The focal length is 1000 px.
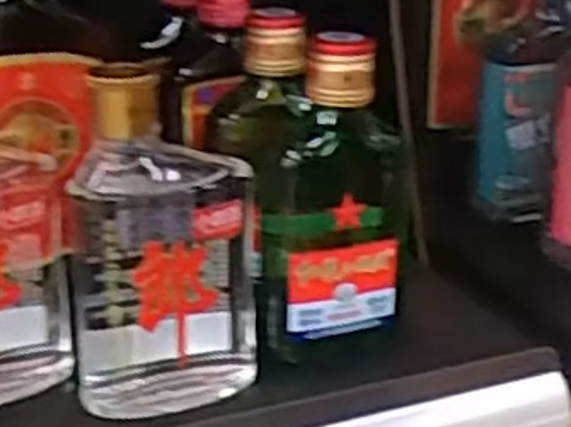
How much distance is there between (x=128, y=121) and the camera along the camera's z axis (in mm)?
348

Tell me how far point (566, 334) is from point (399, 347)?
0.08 meters

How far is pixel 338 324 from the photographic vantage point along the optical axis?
0.42 meters

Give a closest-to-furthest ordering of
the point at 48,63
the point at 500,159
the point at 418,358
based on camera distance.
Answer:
1. the point at 48,63
2. the point at 418,358
3. the point at 500,159

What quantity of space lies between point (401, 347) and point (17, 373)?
0.17 metres

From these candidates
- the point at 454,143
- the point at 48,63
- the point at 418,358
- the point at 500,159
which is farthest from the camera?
the point at 454,143

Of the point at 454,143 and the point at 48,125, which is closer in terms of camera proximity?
the point at 48,125

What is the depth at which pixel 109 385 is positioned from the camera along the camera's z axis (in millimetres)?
386

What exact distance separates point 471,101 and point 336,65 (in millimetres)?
250

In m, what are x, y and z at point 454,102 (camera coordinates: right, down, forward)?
(0.104, -0.069, 0.617)

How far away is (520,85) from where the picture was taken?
0.54 metres

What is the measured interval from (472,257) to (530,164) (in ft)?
0.23

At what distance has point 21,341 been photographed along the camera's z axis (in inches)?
16.30

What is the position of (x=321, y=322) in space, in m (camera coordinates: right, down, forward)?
(0.015, 0.045, 0.414)

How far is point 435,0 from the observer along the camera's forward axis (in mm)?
596

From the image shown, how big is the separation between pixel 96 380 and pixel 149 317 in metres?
0.04

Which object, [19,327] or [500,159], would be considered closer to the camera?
[19,327]

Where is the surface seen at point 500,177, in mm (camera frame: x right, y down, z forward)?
(121, -20, 563)

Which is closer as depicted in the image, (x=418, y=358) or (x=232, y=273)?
(x=232, y=273)

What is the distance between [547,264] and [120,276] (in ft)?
0.79

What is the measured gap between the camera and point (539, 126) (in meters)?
0.55

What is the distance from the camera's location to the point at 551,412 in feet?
1.32

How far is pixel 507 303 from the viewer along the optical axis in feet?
1.59
